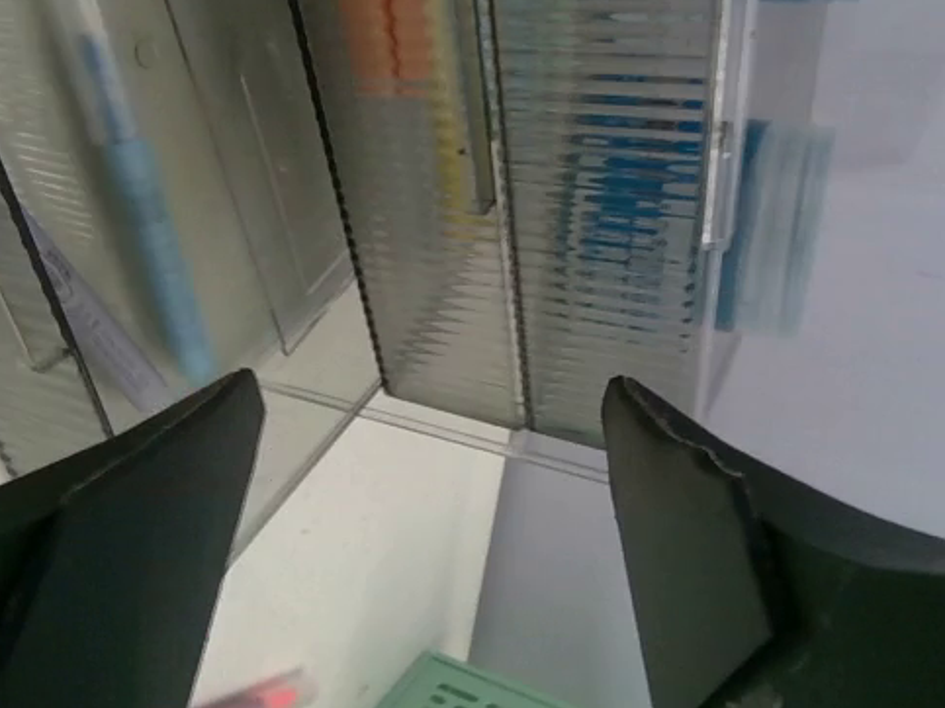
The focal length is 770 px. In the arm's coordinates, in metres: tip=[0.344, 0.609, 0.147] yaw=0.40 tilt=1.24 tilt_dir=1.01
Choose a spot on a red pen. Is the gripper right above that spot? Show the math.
Red pen: pixel (245, 705)
Spot straight below the gripper: (17, 312)
Gap right in the picture ~ 0.069 m
Gap up in the picture ~ -0.191 m
Picture right, in the arm's axes = (cos(yaw), sin(yaw)) = (cos(0.40), sin(0.40)) = (0.921, 0.389)
Picture up, in the arm's axes = (-sin(yaw), cos(yaw)) = (-0.389, 0.921)
Move = gap right * picture right + gap up * picture up = 0.069 * (0.921, 0.389) + (-0.191) * (-0.389, 0.921) = (0.138, -0.149) m
Goal = tip + move = (0.344, 0.609) + (0.138, -0.149) = (0.482, 0.460) m
Length of the move = sqrt(0.138**2 + (-0.149)**2) = 0.203 m
Lined up (within 0.02 m)? 0.203 >= 0.02, so no
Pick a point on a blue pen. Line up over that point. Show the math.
Blue pen: pixel (128, 196)
Spot straight below the gripper: (17, 312)
Gap right in the picture ~ 0.038 m
Gap up in the picture ~ 0.024 m
Picture right, in the arm's axes = (cos(yaw), sin(yaw)) = (cos(0.40), sin(0.40)) = (0.921, 0.389)
Picture up, in the arm's axes = (-sin(yaw), cos(yaw)) = (-0.389, 0.921)
Move = gap right * picture right + gap up * picture up = 0.038 * (0.921, 0.389) + 0.024 * (-0.389, 0.921) = (0.026, 0.037) m
Goal = tip + move = (0.344, 0.609) + (0.026, 0.037) = (0.370, 0.646) m
Length of the move = sqrt(0.026**2 + 0.037**2) = 0.045 m
Lined up to begin with (within 0.02 m)? 0.045 >= 0.02, so no
